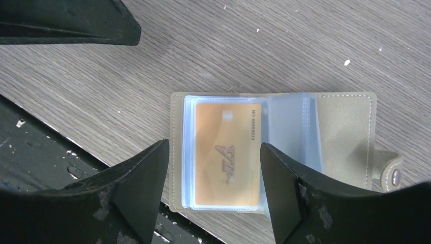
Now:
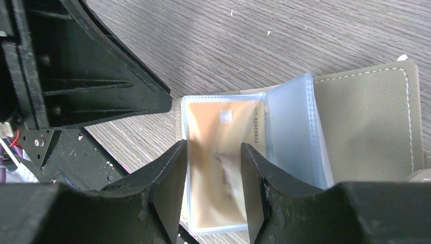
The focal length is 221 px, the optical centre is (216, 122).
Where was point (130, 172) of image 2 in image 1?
[103, 162]
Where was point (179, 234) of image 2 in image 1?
[167, 216]
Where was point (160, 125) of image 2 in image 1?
[144, 107]
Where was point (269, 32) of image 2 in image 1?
[258, 30]
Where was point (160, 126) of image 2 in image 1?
[145, 109]
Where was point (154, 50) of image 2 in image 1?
hidden
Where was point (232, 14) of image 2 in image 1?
[225, 8]
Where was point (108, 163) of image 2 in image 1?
[68, 152]
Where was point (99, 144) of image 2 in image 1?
[54, 131]
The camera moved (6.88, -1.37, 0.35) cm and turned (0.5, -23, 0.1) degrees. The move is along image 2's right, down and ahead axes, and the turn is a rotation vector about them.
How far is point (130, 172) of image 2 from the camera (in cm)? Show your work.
Match in image 1: (103, 162)
Lens distortion: small
Corrected for the turn = (103, 162) rotated by (-0.5, 23, -0.1) degrees = (200, 160)
Parallax in x = 200 - 130 = 70 px
Pixels from centre = 200 - 216 = -16 px
Depth = (focal length * move right - pixels from centre * move ahead) / parallax = (221 * 6.88 - (-16) * 0.35) / 70 = (1520.48 - (-5.6)) / 70 = 1526.08 / 70 = 21.8 cm
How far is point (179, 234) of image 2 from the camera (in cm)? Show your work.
Match in image 1: (167, 216)
Lens distortion: small
Corrected for the turn = (167, 216) rotated by (-0.5, 23, -0.1) degrees = (257, 218)
Parallax in x = 257 - 179 = 78 px
Pixels from centre = 257 - 216 = 41 px
Depth = (focal length * move right - pixels from centre * move ahead) / parallax = (221 * 6.88 - 41 * 0.35) / 78 = (1520.48 - 14.35) / 78 = 1506.13 / 78 = 19.3 cm
